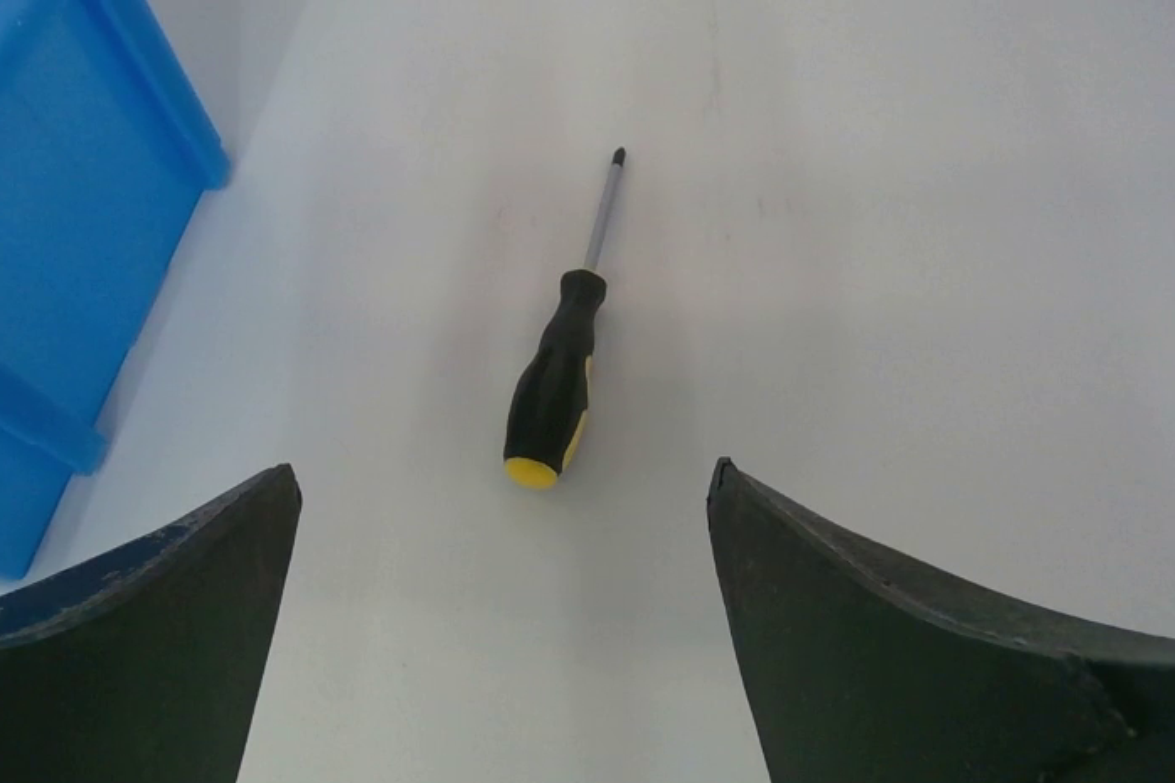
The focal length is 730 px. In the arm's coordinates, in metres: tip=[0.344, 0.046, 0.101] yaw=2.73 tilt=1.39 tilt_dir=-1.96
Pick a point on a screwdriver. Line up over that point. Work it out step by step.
Screwdriver: pixel (547, 399)
Spot straight below the gripper: (534, 595)
Gap right in the picture ≈ 0.007 m
Gap up in the picture ≈ 0.058 m
Picture right, in the arm's axes = (cos(yaw), sin(yaw)) = (cos(2.73), sin(2.73)) = (-0.916, 0.400)
Picture up, in the arm's axes = (-sin(yaw), cos(yaw)) = (-0.400, -0.916)
Move = gap right × picture right + gap up × picture up = 0.007 × (-0.916, 0.400) + 0.058 × (-0.400, -0.916) = (-0.030, -0.050) m
New position = tip + move = (0.344, 0.046) + (-0.030, -0.050) = (0.314, -0.004) m
Distance to move = √((-0.030)² + (-0.050)²) = 0.058 m
Lined up already (within 0.02 m)? 0.058 ≥ 0.02, so no
